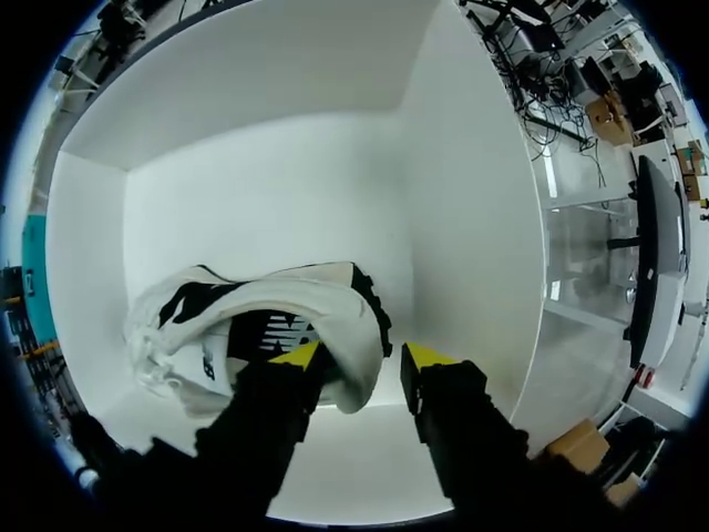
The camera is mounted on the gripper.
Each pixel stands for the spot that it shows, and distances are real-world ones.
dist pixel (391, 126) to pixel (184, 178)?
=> 22.4 cm
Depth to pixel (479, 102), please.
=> 7.6 cm
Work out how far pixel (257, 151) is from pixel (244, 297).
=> 14.7 cm
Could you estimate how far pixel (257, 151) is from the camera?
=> 19.0 cm
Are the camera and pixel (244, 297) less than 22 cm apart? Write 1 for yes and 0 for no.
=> 1
